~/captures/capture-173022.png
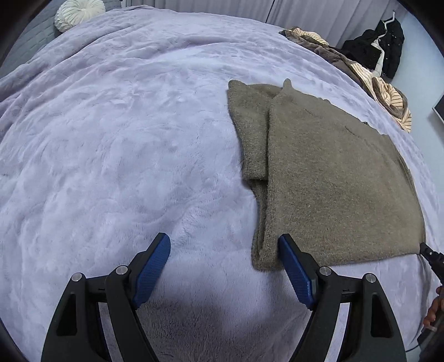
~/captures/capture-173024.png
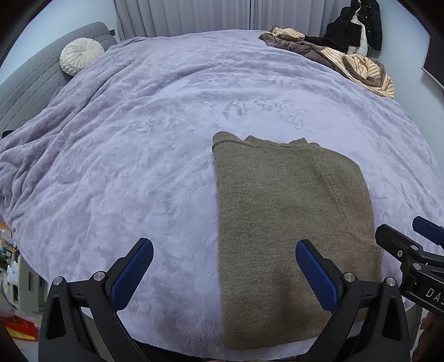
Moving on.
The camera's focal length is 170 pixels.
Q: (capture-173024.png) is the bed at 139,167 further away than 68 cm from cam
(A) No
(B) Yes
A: A
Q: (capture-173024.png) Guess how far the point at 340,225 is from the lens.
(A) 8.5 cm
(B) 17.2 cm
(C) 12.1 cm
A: B
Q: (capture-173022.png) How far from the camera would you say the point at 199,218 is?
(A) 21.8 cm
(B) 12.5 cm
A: B
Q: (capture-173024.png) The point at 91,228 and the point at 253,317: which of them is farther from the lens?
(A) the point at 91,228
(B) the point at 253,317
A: A
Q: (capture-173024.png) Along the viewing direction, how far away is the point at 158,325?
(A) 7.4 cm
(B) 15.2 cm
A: B
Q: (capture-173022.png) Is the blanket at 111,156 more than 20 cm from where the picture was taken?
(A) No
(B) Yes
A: A
